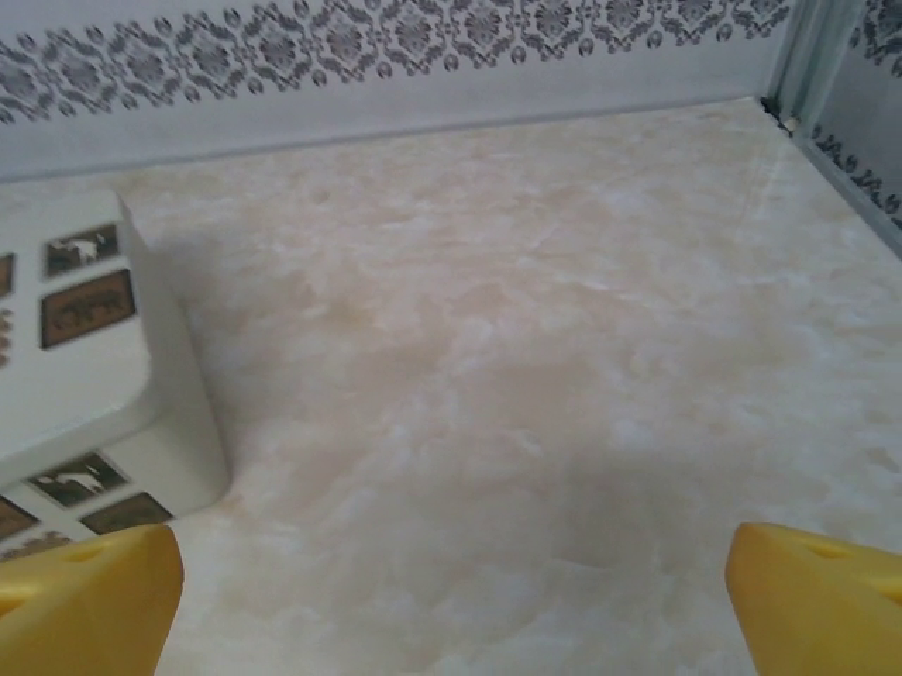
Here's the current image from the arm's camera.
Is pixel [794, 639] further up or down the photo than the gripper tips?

down

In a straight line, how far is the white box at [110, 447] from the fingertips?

18.0 cm

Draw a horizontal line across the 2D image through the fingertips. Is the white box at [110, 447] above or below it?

above

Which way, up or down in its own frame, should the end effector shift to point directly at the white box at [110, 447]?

down

